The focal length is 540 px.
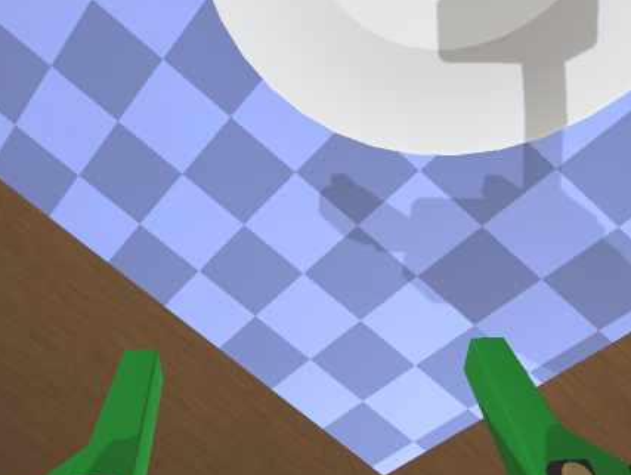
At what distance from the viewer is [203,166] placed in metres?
0.311

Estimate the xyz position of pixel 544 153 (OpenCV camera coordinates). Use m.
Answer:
(0.118, -0.045, 0.288)

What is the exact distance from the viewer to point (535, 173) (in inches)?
11.58

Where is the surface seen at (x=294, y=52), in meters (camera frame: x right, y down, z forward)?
(-0.010, -0.092, 0.259)

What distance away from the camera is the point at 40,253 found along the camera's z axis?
1.517 meters

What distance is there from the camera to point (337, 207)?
12.45 inches

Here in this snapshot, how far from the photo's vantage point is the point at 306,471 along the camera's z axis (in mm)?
1835

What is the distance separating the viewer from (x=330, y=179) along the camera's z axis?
1.009 feet

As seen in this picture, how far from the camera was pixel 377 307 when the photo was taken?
34.8 centimetres

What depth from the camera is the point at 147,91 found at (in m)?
0.291

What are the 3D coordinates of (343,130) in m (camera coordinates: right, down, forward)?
(0.014, -0.055, 0.272)

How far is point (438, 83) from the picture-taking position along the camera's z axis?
26.5 centimetres
